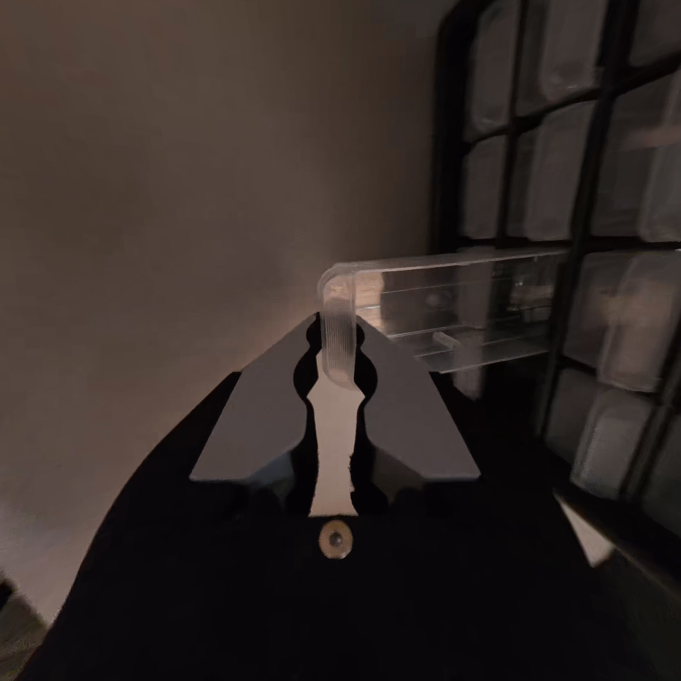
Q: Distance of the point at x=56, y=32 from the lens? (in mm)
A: 139 millimeters
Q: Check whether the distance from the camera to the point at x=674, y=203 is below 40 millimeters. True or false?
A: false
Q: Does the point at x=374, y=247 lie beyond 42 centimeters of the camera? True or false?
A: false
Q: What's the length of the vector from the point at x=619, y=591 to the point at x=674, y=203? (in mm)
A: 1000 millimeters
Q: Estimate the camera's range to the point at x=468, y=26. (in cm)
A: 16 centimeters
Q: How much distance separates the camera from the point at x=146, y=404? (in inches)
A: 8 inches
